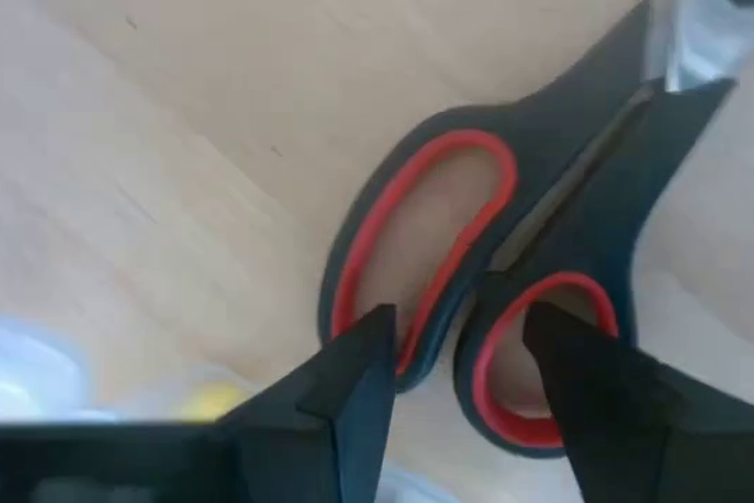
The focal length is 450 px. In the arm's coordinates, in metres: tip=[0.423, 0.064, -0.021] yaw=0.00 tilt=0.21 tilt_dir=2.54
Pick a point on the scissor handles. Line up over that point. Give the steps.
Scissor handles: at (441, 239)
Spot straight below the gripper: (470, 327)
Error right in the picture ≈ -0.006 m
Error up in the picture ≈ 0.024 m
Picture right, in the arm's axes = (cos(yaw), sin(yaw)) = (cos(0.00), sin(0.00)) = (1.000, 0.000)
Picture up, in the arm's axes = (-sin(yaw), cos(yaw)) = (0.000, 1.000)
Move = error right × picture right + error up × picture up = -0.006 × (1.000, 0.000) + 0.024 × (0.000, 1.000) = (-0.006, 0.024) m
New position = tip + move = (0.423, 0.064) + (-0.006, 0.024) = (0.417, 0.088) m
Length of the move = √((-0.006)² + 0.024²) = 0.025 m
Lined up to begin with (within 0.02 m)? 0.025 ≥ 0.02, so no
